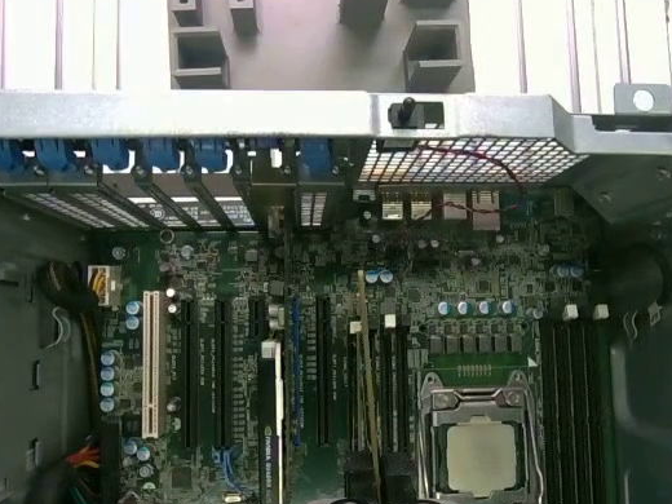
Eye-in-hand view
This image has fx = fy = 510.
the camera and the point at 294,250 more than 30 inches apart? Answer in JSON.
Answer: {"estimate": false}
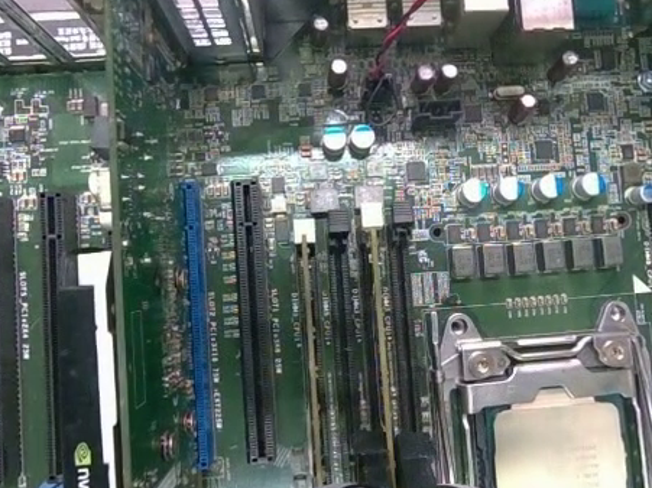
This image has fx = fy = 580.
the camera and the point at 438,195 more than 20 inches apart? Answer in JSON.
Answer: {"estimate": false}
